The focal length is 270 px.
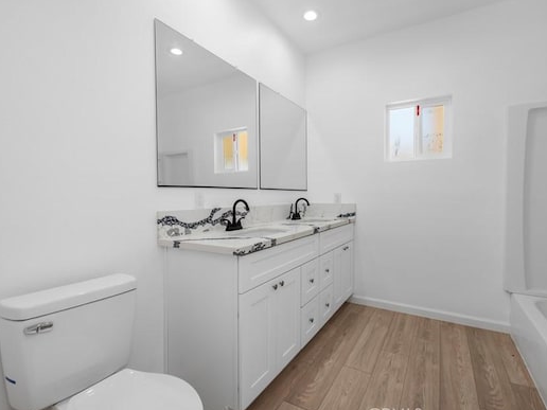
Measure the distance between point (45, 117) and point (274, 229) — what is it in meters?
1.38

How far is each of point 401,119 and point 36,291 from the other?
9.26ft

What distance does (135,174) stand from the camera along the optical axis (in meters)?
1.41

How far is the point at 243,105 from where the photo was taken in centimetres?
211

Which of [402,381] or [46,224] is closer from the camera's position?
[46,224]

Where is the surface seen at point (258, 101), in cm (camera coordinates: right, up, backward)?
(-12, 89, -226)

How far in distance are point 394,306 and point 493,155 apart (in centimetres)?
157

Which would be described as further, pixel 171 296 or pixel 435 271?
pixel 435 271

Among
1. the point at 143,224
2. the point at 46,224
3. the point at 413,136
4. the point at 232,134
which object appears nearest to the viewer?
the point at 46,224

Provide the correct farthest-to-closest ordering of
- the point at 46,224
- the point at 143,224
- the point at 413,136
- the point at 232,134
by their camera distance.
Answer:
the point at 413,136, the point at 232,134, the point at 143,224, the point at 46,224

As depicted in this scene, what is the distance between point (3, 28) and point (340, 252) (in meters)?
2.32

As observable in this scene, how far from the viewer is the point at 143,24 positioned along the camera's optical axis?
1.43 m

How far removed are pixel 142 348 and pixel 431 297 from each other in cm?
228

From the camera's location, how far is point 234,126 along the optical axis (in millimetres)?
2067

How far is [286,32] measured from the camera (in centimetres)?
252

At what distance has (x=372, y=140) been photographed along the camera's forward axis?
2530mm

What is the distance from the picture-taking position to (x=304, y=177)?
2891mm

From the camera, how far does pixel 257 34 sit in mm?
2191

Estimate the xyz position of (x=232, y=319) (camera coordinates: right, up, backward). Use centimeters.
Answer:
(-18, -53, -126)

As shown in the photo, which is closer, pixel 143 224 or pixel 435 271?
pixel 143 224

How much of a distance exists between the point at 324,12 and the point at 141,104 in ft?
5.77

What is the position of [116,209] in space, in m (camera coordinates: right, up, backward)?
(-0.75, -0.02, -1.33)

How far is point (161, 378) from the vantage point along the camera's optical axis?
1.06 meters
